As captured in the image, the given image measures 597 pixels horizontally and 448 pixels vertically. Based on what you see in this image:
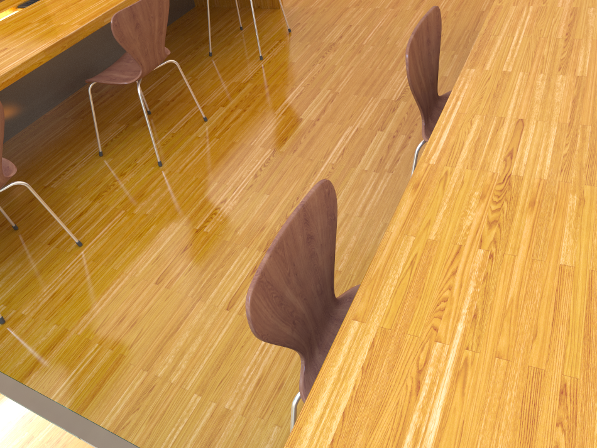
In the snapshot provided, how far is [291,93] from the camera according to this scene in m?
2.95

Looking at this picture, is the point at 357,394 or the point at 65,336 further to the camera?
the point at 65,336

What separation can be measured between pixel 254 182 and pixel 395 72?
1124 millimetres

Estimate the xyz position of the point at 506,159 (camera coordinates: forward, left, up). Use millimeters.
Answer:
(1283, -476, 147)

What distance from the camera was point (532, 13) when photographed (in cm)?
188

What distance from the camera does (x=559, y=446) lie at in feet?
2.54

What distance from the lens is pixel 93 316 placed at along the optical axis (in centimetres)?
190

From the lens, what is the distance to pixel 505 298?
98 cm

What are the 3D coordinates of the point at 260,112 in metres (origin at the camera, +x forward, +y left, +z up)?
(2.85, 0.19, 0.57)

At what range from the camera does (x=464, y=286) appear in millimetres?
1014

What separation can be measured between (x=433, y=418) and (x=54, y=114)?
2.94 meters

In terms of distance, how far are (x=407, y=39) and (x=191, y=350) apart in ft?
7.72

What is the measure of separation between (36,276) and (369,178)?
1.36 meters

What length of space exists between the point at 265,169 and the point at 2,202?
47.8 inches

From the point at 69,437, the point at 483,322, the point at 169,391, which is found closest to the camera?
the point at 69,437

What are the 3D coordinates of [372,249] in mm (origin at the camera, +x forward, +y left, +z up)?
(1983, -262, -91)

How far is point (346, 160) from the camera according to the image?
2420 mm

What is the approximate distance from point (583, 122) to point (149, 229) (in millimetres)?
1579

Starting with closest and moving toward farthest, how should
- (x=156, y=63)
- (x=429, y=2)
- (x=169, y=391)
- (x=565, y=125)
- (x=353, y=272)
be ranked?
(x=565, y=125), (x=169, y=391), (x=353, y=272), (x=156, y=63), (x=429, y=2)

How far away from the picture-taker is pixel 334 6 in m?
3.85

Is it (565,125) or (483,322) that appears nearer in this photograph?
(483,322)

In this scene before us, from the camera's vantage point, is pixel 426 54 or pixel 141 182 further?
pixel 141 182

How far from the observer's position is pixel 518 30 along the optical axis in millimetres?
1791
